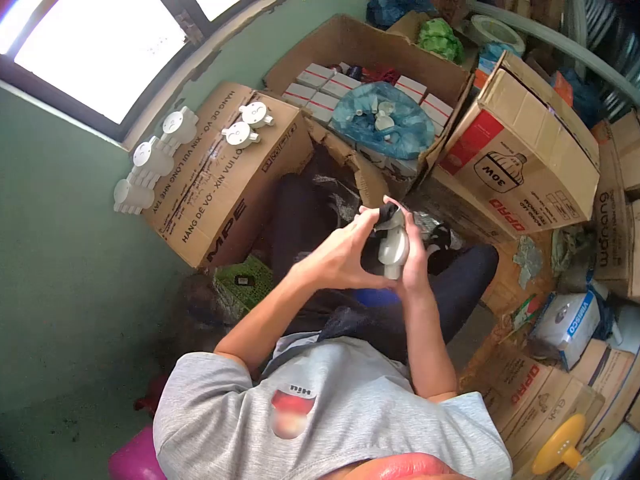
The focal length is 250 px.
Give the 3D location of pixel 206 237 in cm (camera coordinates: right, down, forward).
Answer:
(-27.8, -0.6, 56.2)

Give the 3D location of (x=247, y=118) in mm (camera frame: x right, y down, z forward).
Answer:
(-180, -302, 544)

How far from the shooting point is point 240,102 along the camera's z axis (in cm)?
57.2

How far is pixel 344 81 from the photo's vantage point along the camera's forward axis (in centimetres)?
87.5

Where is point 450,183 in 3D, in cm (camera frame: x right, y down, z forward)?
(44.1, -19.2, 73.7)

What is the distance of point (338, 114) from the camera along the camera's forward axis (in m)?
0.781

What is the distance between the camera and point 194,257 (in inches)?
22.06

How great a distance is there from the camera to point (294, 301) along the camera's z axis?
0.382 metres

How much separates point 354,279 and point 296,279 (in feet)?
0.296

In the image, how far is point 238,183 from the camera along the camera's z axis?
1.835 feet

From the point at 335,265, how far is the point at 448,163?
0.572 m

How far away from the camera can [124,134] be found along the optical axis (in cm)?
47.6

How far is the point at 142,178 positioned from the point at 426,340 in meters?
0.752

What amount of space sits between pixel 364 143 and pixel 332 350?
683 millimetres

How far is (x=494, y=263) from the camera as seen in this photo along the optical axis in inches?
21.96

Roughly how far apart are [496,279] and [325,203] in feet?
3.108

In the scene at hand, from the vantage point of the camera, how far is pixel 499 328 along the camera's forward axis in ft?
3.293

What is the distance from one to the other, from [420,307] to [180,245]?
568 millimetres
